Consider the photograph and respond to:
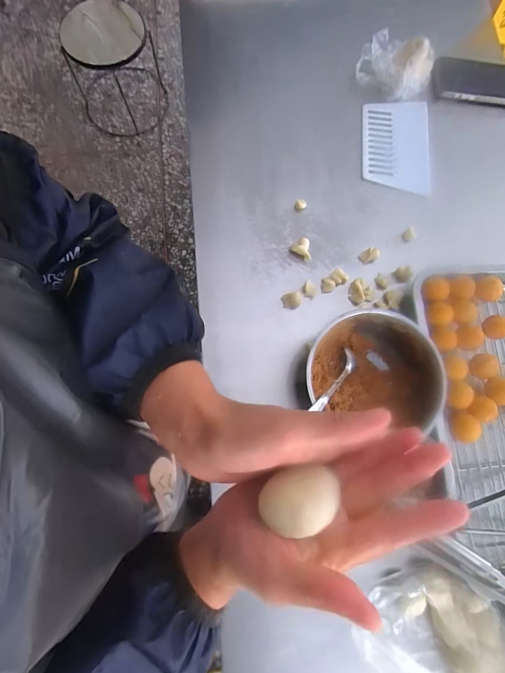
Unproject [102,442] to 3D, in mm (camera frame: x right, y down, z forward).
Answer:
(-85, 60, 208)

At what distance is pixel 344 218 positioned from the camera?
606 millimetres

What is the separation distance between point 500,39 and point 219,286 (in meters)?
0.883

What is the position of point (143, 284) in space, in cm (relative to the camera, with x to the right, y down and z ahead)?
(-7.2, -3.5, 24.4)

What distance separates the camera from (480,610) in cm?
45.4

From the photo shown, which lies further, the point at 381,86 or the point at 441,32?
the point at 441,32

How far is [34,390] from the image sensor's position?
170 millimetres

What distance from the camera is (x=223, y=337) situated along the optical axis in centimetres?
56.0

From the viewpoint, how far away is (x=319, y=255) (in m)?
0.589

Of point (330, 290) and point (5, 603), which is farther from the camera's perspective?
point (330, 290)

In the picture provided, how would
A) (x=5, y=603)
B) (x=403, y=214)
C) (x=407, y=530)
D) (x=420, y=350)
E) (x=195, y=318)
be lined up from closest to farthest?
(x=5, y=603)
(x=407, y=530)
(x=195, y=318)
(x=420, y=350)
(x=403, y=214)

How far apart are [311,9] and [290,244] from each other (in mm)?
693

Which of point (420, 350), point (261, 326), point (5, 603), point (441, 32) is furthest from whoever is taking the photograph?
point (441, 32)

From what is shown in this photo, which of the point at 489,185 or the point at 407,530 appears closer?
the point at 407,530

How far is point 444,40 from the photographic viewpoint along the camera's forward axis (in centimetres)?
87.6

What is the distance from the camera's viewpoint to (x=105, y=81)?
1628 mm

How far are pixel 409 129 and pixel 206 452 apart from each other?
71.1 cm

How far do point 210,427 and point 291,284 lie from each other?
39.9 centimetres

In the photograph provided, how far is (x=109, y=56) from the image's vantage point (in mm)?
1287

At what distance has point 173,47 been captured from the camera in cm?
182.5

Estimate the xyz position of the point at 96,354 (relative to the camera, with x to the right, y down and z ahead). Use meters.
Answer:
(-0.089, 0.010, 0.211)

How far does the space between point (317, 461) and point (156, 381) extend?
0.111 meters

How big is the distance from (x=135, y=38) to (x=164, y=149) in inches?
16.04
